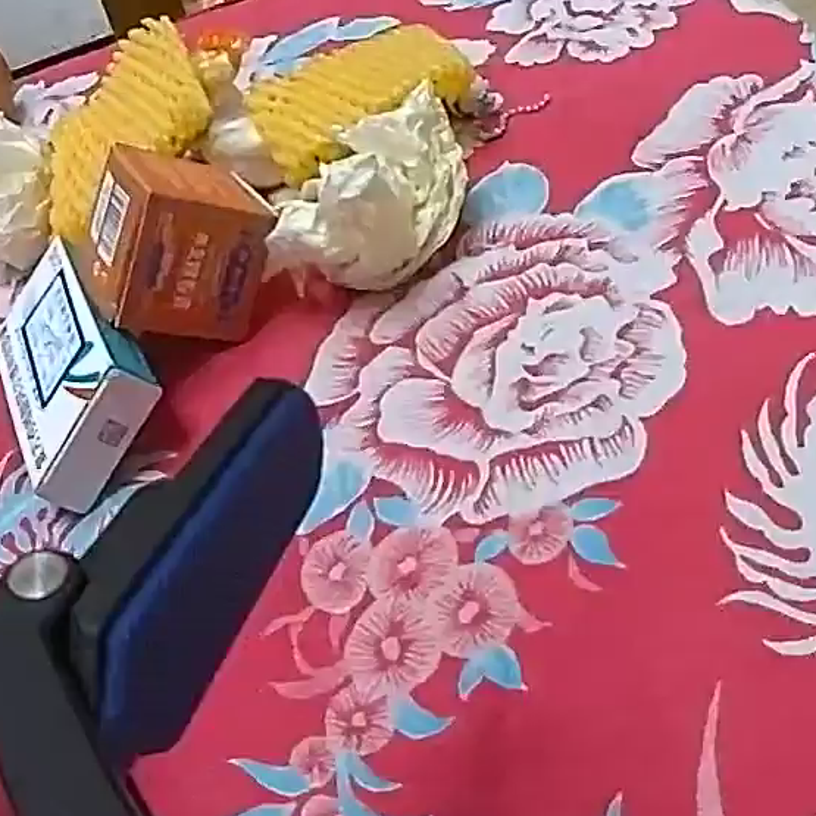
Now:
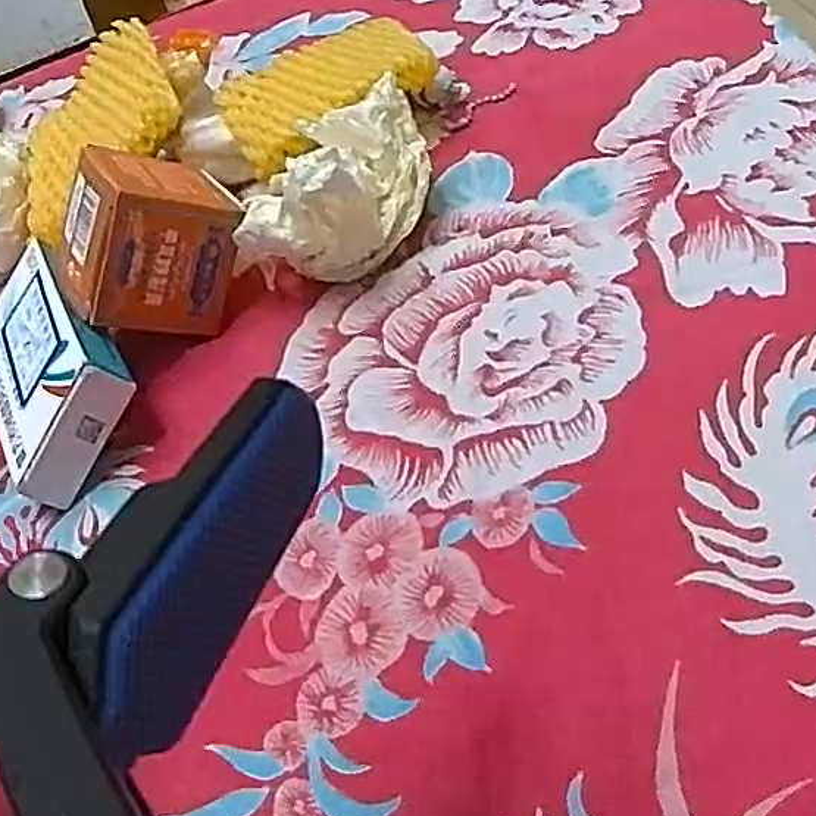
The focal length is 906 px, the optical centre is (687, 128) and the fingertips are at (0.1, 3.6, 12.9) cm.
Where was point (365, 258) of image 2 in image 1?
[398, 267]
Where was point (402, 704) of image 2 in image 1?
[435, 722]
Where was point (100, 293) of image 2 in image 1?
[127, 295]
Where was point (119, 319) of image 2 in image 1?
[145, 322]
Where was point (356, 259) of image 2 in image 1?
[389, 268]
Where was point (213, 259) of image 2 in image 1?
[243, 264]
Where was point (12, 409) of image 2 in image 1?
[32, 409]
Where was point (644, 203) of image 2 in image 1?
[683, 219]
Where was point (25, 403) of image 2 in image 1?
[46, 404]
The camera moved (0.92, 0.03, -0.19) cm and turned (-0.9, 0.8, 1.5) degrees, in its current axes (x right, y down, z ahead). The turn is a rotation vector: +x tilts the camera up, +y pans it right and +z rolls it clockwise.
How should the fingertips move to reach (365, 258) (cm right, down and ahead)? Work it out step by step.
Match in image 1: (398, 267)
Lens distortion: too large to triangulate
Depth by eye ≈ 26.9 cm
Right of the camera ≈ -10.1 cm
Down from the camera ≈ 4.1 cm
Offset = (right, down, depth) - fingertips = (-10.1, 4.1, 26.9) - (0.1, 3.6, 12.9) = (-10.2, 0.5, 14.0) cm
Is that point where the fingertips would close? no
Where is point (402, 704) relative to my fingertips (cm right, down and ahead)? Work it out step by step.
Match in image 1: (435, 722)
Lens distortion: too large to triangulate
Depth by eye ≈ 15.5 cm
Right of the camera ≈ -6.0 cm
Down from the camera ≈ 12.1 cm
Offset = (right, down, depth) - fingertips = (-6.0, 12.1, 15.5) - (0.1, 3.6, 12.9) = (-6.1, 8.5, 2.6) cm
Is that point where the fingertips would close? no
